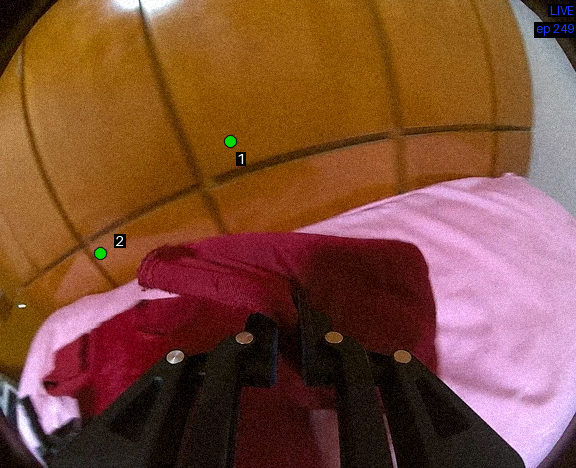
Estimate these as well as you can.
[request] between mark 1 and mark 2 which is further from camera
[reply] mark 2
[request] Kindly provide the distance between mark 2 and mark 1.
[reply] roughly 0.408 metres
